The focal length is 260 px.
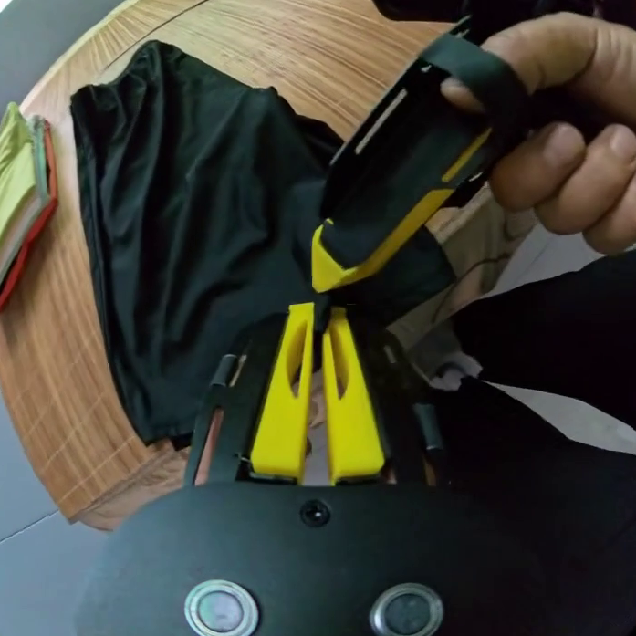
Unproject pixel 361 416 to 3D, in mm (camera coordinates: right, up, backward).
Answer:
(13, -30, -75)

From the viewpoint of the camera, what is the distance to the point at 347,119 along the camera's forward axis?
31.7 centimetres

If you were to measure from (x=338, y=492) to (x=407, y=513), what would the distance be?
1.7 cm

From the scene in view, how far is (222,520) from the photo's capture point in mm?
43

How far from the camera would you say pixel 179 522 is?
0.135ft

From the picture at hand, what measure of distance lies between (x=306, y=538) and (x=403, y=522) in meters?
0.022

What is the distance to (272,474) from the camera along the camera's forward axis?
2.40 inches

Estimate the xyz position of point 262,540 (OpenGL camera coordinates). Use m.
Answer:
(-0.011, -0.046, -0.041)

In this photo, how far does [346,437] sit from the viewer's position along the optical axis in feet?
0.228

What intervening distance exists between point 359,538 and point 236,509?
0.027 meters

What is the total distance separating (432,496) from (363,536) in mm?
19

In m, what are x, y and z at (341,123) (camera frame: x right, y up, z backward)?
(0.036, 0.288, -0.316)

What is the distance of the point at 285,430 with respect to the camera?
0.070 m

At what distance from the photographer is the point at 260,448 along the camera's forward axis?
0.065 m

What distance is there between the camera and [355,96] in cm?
32.0

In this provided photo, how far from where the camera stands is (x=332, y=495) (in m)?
0.050
